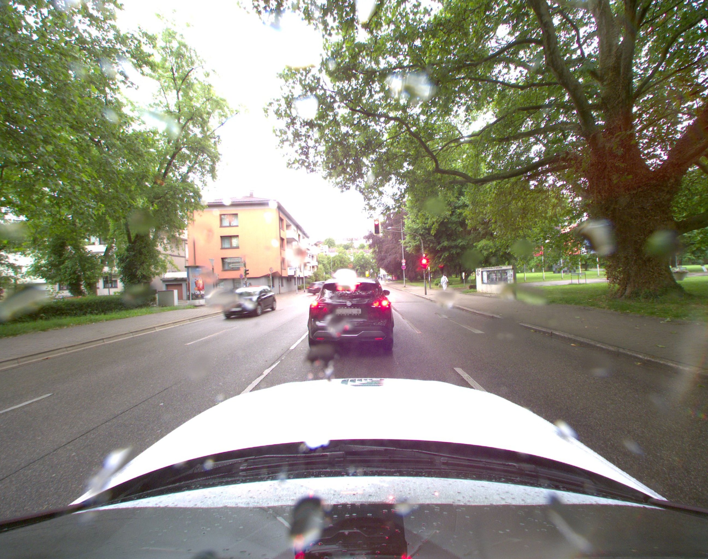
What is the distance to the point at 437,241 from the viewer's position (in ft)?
115

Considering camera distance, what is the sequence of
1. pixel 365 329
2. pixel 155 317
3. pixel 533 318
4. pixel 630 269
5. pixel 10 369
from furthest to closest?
pixel 155 317 > pixel 630 269 > pixel 533 318 > pixel 10 369 > pixel 365 329

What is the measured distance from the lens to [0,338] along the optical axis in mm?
8317

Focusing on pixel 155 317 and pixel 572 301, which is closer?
pixel 572 301

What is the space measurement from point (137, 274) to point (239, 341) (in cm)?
1499

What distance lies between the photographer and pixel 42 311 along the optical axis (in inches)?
480

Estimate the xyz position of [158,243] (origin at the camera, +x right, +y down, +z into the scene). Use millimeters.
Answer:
(-13251, -2285, 17536)

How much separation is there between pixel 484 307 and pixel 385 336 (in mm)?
8572

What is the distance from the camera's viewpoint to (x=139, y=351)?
674cm

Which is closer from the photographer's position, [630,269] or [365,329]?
[365,329]

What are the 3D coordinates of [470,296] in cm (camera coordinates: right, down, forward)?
(732, 123, 1733)

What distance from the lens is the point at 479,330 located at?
7.68m

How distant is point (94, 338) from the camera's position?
26.7ft

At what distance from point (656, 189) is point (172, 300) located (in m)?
25.7

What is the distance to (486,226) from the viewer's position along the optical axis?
91.7ft

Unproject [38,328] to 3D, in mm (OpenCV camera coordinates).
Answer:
(-11601, 1817, 9597)

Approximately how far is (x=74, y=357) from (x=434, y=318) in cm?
1063

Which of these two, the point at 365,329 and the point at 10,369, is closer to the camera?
the point at 365,329

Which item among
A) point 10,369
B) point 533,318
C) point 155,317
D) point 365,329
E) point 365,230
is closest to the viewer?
point 365,329

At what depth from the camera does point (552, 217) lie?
65.5 ft

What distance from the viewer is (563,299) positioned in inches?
443

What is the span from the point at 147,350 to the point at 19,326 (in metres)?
7.35

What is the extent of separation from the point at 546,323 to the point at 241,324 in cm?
1044
